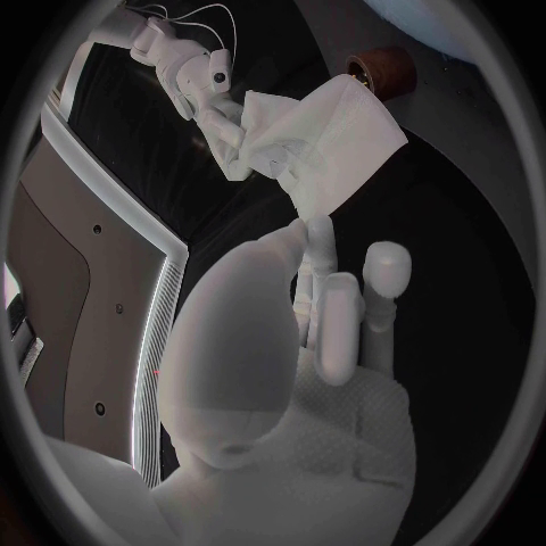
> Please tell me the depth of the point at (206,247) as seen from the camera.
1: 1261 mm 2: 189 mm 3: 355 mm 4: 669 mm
1
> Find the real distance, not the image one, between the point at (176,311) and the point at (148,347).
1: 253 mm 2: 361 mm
2
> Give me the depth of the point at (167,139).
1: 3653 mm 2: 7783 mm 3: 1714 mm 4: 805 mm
4
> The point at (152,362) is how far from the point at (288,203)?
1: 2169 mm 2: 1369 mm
2
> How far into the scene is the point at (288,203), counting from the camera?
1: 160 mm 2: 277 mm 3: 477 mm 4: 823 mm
4
